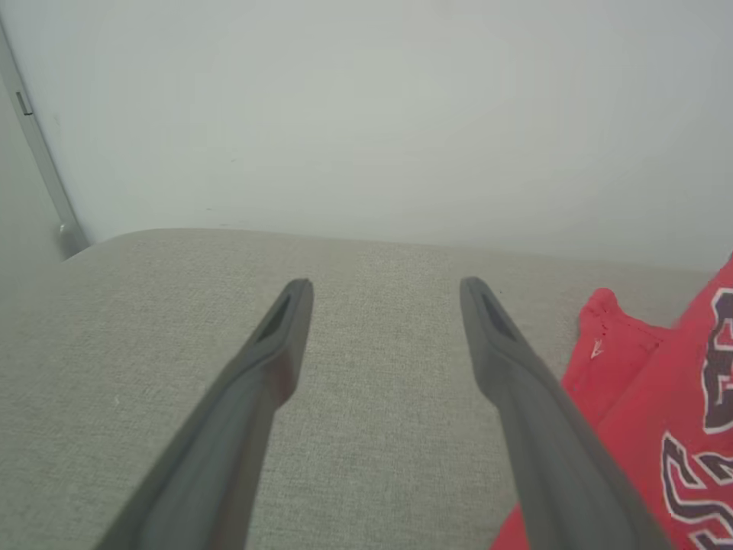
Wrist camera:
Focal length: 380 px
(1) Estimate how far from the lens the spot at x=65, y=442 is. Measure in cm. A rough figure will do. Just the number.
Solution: 22
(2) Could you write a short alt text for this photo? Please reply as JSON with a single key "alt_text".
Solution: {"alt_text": "Two gripper fingers above a plain grey-beige surface, with red fabric at the right and a pale wall behind"}
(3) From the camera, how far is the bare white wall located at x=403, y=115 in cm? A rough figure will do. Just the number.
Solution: 55
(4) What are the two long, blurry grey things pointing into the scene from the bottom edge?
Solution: Gripper fingers
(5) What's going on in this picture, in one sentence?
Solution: A gripper's two grey fingers reach over a mostly empty fabric-like surface in front of a white wall, with a piece of red cloth with dark, white-edged lettering lying on the right.
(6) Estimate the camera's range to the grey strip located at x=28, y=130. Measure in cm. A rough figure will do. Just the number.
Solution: 63
